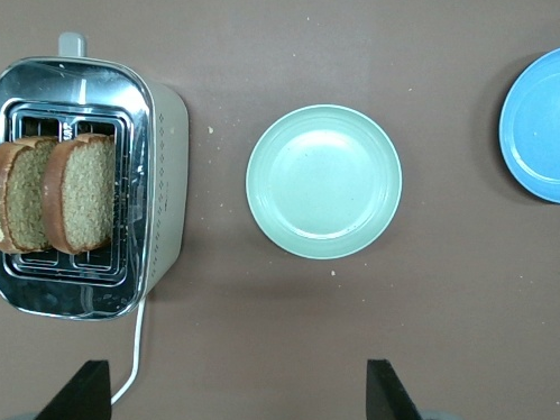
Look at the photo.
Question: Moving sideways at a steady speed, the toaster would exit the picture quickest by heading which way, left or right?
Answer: left

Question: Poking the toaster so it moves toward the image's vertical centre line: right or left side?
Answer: left

